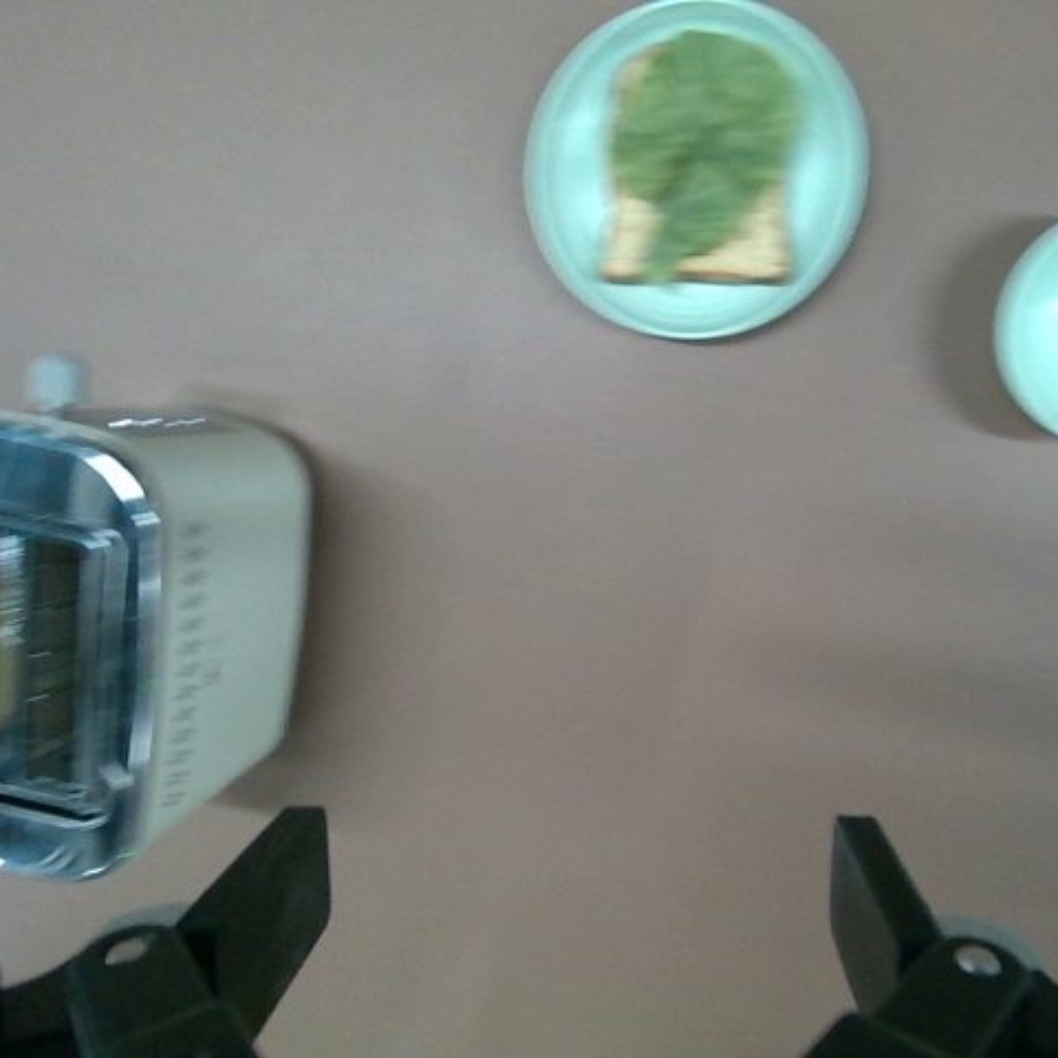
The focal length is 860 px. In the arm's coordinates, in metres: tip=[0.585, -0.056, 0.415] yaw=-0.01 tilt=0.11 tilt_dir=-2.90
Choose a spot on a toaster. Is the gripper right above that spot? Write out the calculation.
Toaster: pixel (139, 538)
Going straight down, the gripper lands at: (688, 558)
Error right in the image ≈ -0.267 m
Error up in the image ≈ 0.036 m
Image right, in the arm's axes = (cos(yaw), sin(yaw)) = (cos(-0.01), sin(-0.01)) = (1.000, -0.010)
Image up, in the arm's axes = (-sin(yaw), cos(yaw)) = (0.010, 1.000)
Move = error right × image right + error up × image up = -0.267 × (1.000, -0.010) + 0.036 × (0.010, 1.000) = (-0.267, 0.039) m
Target = tip + move = (0.585, -0.056) + (-0.267, 0.039) = (0.318, -0.017) m
Distance to move = √((-0.267)² + 0.039²) = 0.270 m
Lined up (within 0.02 m)? 0.270 ≥ 0.02, so no
